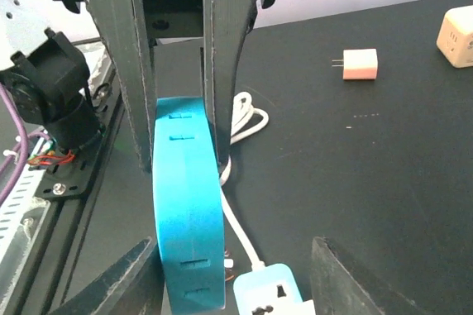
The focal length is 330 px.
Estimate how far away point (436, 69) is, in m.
0.426
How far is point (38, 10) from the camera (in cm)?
64.7
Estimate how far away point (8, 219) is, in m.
0.387
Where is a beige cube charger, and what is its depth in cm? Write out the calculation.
Position in the image: (467, 33)
Opposite edges: (466, 7), (466, 66)
Size in the image = 66 − 7 = 59 px
Actual size ≈ 7.4 cm
Depth = focal length × actual size ÷ size in the image = 330 × 7.4 ÷ 59 = 41.4 cm
